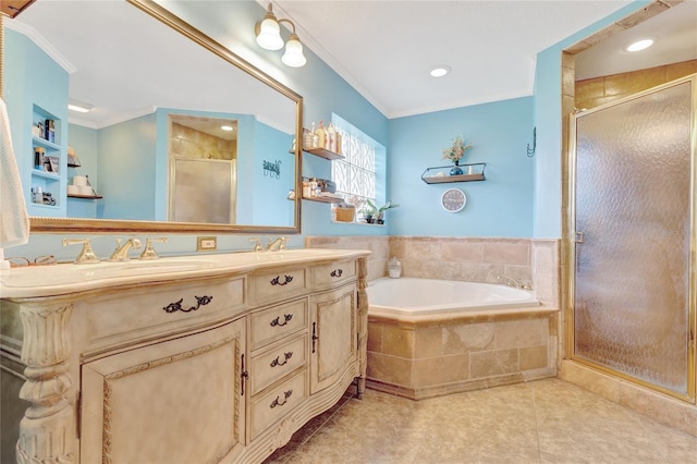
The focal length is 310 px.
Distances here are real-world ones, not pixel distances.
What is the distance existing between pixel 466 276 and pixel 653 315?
154 centimetres

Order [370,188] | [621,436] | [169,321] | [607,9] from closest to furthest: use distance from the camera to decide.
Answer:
[169,321] → [621,436] → [607,9] → [370,188]

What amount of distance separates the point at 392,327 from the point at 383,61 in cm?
217

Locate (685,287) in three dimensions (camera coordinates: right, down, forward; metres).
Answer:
(1.88, 0.31, 1.75)

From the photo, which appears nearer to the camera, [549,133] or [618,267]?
[618,267]

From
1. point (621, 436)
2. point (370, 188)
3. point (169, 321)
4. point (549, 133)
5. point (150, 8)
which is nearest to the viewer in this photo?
point (169, 321)

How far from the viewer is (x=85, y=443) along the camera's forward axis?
76cm

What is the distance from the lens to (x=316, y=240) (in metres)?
2.42

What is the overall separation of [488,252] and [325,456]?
2.48 meters

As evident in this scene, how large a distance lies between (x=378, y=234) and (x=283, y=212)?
155 centimetres

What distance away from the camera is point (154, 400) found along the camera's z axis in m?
0.89

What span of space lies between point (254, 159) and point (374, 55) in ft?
4.74

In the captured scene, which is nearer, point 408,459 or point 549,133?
point 408,459

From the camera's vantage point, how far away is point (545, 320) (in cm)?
234

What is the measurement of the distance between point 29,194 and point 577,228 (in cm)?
301

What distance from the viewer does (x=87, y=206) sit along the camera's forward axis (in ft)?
4.00

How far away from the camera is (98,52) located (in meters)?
1.23

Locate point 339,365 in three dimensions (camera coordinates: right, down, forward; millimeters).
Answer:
(-51, 738, 1737)

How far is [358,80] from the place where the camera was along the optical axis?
2.98 metres

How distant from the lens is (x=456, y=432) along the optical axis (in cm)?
167

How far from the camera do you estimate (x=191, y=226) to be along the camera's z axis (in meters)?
1.57

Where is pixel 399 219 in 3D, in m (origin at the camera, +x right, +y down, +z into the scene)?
(0.60, -0.15, 3.73)

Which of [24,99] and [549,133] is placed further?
[549,133]
